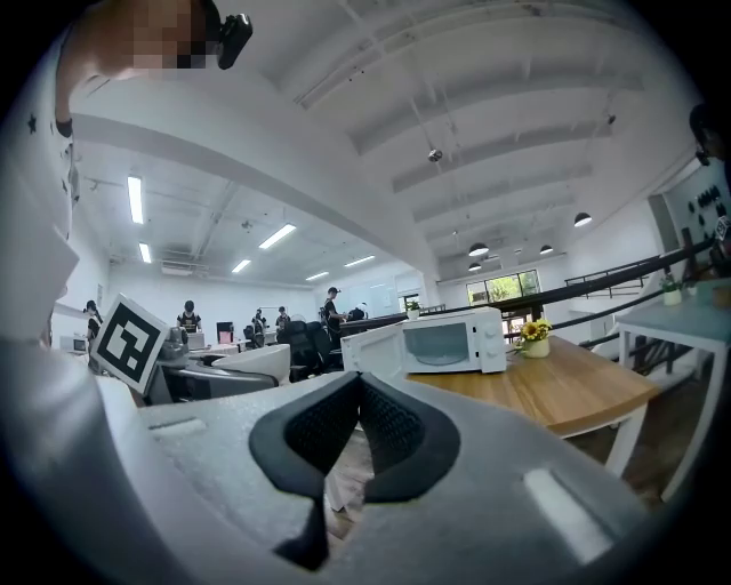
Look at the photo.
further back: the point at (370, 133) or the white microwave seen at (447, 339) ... point at (370, 133)
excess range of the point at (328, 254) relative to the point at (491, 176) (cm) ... 247
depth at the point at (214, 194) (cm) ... 227
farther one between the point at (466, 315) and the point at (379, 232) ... point at (379, 232)
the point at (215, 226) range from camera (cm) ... 309
